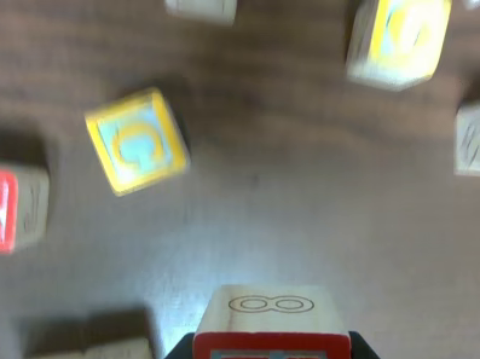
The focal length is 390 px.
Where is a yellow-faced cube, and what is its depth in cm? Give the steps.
Position in the image: (137, 139)
Edge pixels: (122, 101), (154, 182)
Apparent span = √((154 − 122)² + (182 − 101)²) = 87 px
Physical span ≈ 3.2 cm
Depth = focal length × physical span ÷ apparent span = 390 × 3.2 ÷ 87 = 14.3 cm
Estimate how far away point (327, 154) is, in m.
0.189
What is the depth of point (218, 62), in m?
0.176
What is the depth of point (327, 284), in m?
0.198
